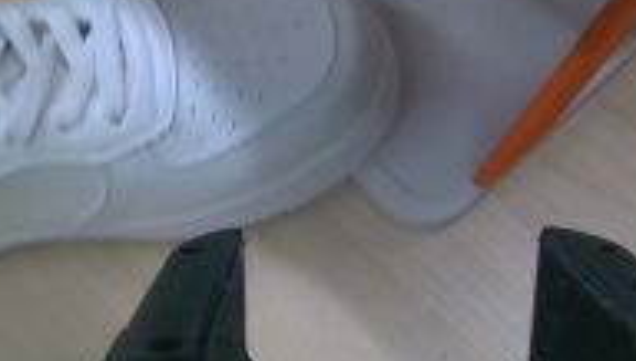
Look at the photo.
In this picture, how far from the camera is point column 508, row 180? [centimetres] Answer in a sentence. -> It's 29.1 cm away.
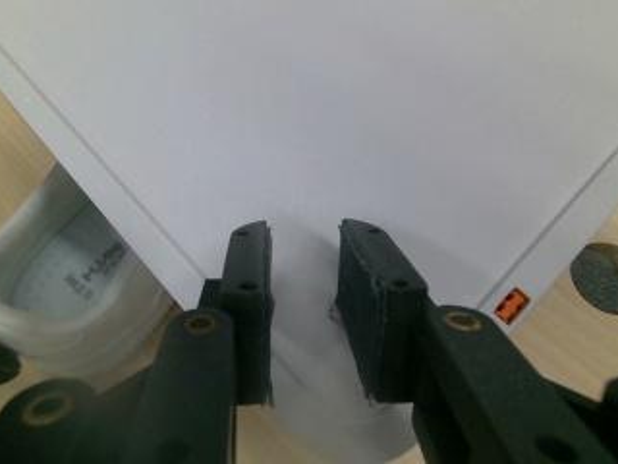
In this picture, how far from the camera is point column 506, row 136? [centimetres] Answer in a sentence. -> It's 14.0 cm away.
